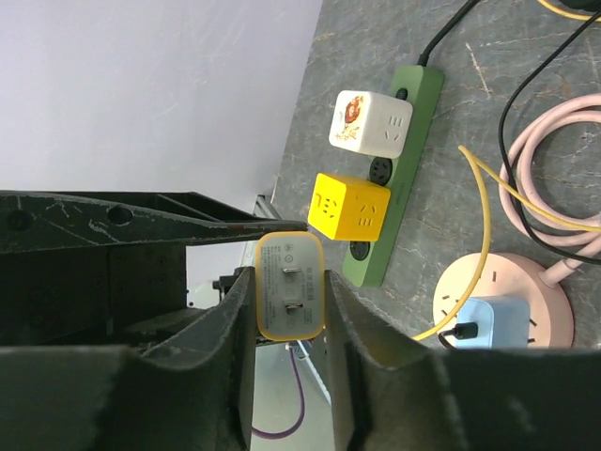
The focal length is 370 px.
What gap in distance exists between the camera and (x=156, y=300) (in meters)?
0.196

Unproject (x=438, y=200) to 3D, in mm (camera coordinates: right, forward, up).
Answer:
(140, 369, 26)

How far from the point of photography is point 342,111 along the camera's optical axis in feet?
1.213

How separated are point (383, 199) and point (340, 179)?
0.164 ft

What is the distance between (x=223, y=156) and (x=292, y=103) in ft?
0.571

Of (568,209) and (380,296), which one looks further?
(380,296)

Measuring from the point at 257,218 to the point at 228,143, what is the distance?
57.5 cm

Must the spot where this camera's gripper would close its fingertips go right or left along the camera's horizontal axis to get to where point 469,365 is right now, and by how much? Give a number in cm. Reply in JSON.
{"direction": "right", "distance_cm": 1.7}

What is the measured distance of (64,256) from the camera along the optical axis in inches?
6.03

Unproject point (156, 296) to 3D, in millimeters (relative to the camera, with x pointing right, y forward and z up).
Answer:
(-76, 196, -37)

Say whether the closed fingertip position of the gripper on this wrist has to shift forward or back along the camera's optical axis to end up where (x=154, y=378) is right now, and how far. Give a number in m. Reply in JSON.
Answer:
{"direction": "back", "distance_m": 0.109}

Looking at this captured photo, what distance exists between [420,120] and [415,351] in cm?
34.6

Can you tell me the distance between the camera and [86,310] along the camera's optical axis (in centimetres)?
16.3

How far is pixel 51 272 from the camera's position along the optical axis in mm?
149

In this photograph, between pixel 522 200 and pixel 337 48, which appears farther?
pixel 337 48

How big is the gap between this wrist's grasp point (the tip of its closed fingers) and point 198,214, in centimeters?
6.0

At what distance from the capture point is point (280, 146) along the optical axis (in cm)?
77.2

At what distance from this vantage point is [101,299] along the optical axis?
169 millimetres

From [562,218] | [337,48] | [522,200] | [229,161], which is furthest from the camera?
[229,161]

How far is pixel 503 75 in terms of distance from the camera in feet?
1.028

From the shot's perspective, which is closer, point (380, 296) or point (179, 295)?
point (179, 295)

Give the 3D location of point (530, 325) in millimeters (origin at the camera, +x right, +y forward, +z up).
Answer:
(161, 252, -69)

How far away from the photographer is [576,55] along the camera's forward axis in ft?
0.867

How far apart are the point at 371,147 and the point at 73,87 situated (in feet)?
1.684

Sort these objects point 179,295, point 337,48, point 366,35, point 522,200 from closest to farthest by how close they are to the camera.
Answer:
point 179,295 → point 522,200 → point 366,35 → point 337,48

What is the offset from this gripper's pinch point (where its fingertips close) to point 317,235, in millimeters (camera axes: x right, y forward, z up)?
(32, 428, 7)

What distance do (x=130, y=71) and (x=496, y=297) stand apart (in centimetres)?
62.6
